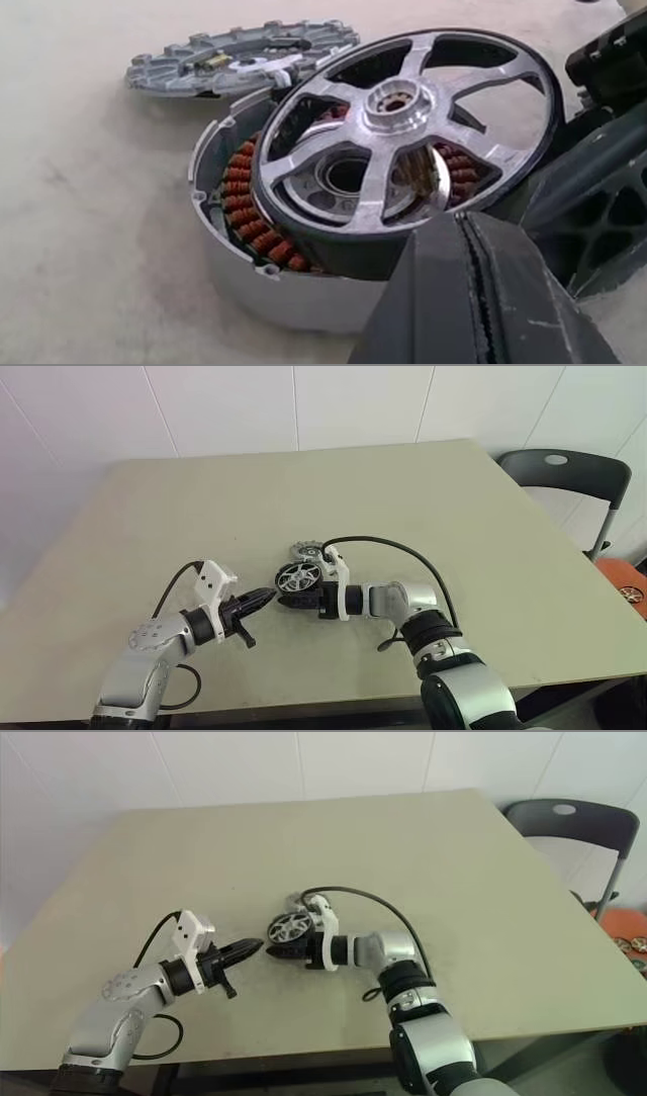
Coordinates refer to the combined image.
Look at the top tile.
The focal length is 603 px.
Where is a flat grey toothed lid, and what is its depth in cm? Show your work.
Pixel: (242, 56)
Edges: (126, 81), (358, 41)
Apparent span = √((358 - 126)² + (81 - 41)²) = 235 px
Physical span ≈ 9.1 cm
Distance from the camera = focal length × physical span / apparent span = 603 × 9.1 / 235 = 23.4 cm
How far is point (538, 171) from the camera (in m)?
0.127
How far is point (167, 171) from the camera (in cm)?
20.9
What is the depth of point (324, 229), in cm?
14.3
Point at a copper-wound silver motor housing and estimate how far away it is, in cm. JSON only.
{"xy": [248, 229], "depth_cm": 15.3}
